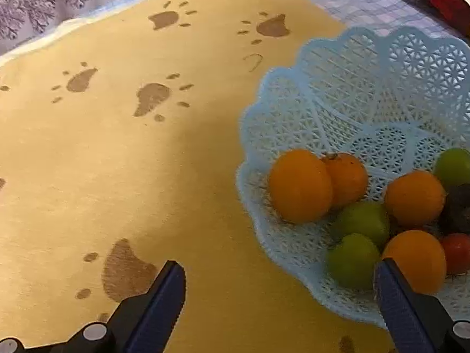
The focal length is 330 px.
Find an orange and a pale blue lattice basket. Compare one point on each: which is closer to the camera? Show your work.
Orange: at (299, 181), depth ≈ 17.7 cm
Pale blue lattice basket: at (397, 98), depth ≈ 25.1 cm
Comparison: 17.7 < 25.1
Closer to the camera: orange
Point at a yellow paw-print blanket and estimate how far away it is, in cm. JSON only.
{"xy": [42, 190], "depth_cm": 22.7}
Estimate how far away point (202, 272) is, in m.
0.190
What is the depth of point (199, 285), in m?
0.185
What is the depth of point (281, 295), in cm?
18.2
